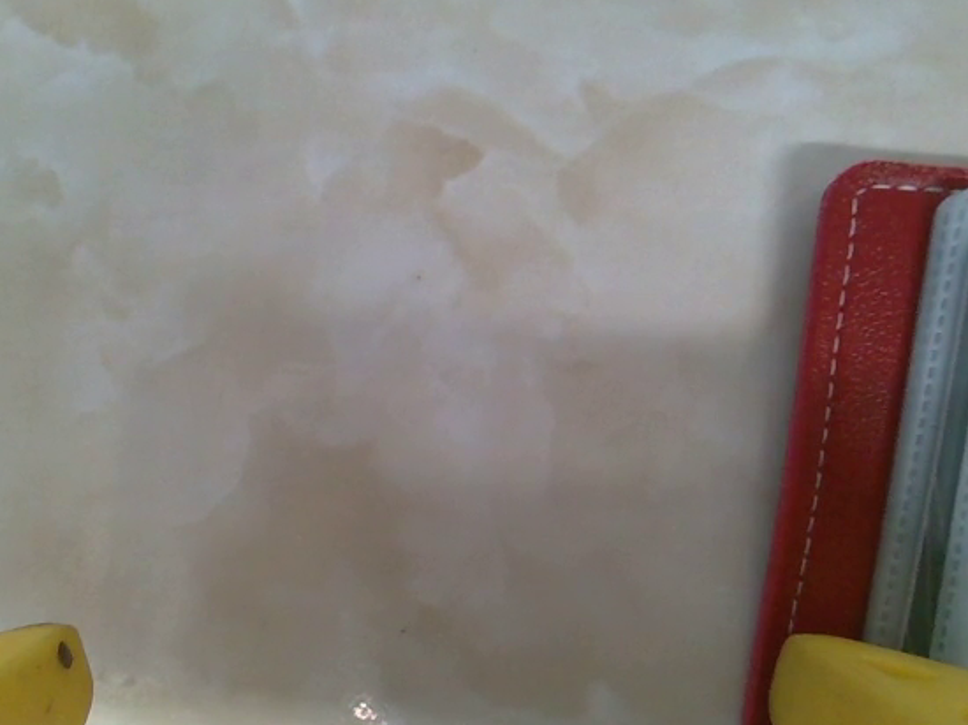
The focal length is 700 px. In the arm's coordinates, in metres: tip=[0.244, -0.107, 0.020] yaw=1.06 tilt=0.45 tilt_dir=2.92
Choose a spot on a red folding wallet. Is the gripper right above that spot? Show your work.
Red folding wallet: pixel (824, 424)
Where the gripper would land: (441, 634)
Gap right in the picture ≈ 0.053 m
Gap up in the picture ≈ 0.033 m
Picture right, in the arm's axes = (cos(yaw), sin(yaw)) = (cos(1.06), sin(1.06)) = (0.489, 0.872)
Picture up, in the arm's axes = (-sin(yaw), cos(yaw)) = (-0.872, 0.489)
Move = gap right * picture right + gap up * picture up = 0.053 * (0.489, 0.872) + 0.033 * (-0.872, 0.489) = (-0.003, 0.062) m
Target = tip + move = (0.244, -0.107) + (-0.003, 0.062) = (0.241, -0.045) m
Distance to move = sqrt((-0.003)^2 + 0.062^2) = 0.062 m
Lined up (within 0.02 m)? 0.062 >= 0.02, so no
